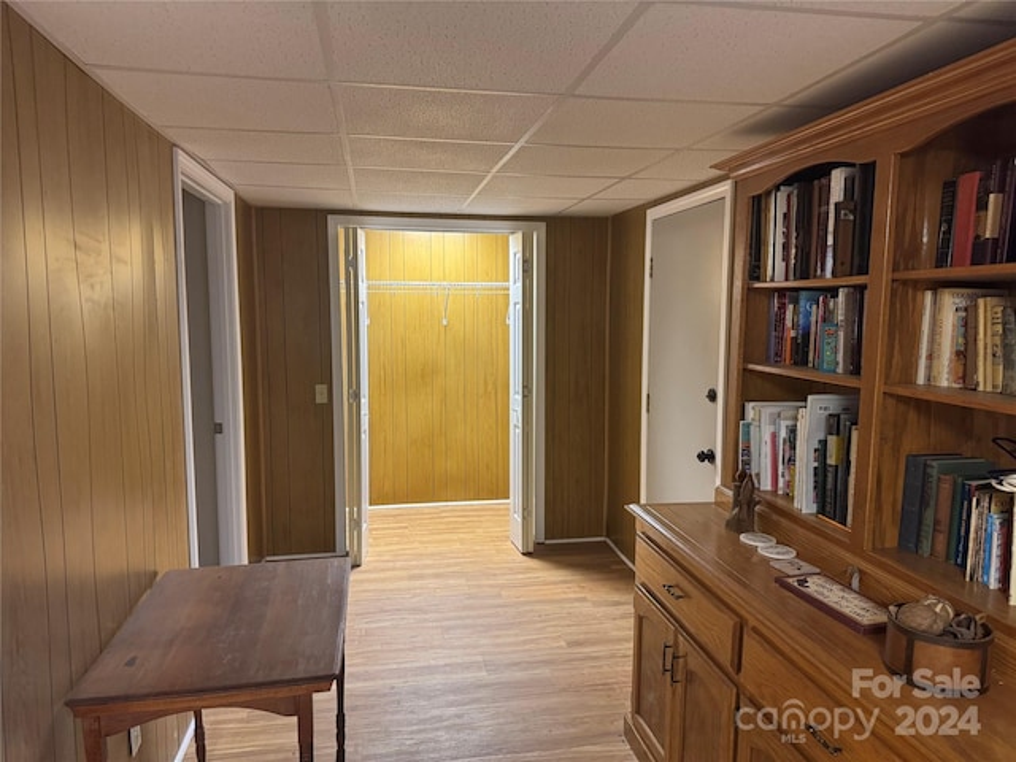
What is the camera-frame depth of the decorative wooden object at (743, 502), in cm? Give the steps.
Edges: (751, 474), (738, 534)
True size across the line of sight: about 19.4 cm
Apparent size = sqrt((751 - 738)^2 + (534 - 474)^2) = 61 px
Focal length: about 660 px
Depth = focal length * true size / apparent size = 660 * 19.4 / 61 = 209.9 cm
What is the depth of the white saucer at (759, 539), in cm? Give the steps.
Edges: (739, 538), (776, 540)
True size across the line of sight: about 11.3 cm
Apparent size = sqrt((776 - 739)^2 + (540 - 538)^2) = 37 px
Depth = focal length * true size / apparent size = 660 * 11.3 / 37 = 201.6 cm
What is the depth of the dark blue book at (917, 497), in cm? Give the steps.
Edges: (944, 454), (900, 548)
True size across the line of sight: about 25.5 cm
Apparent size = sqrt((944 - 900)^2 + (548 - 454)^2) = 104 px
Depth = focal length * true size / apparent size = 660 * 25.5 / 104 = 161.8 cm
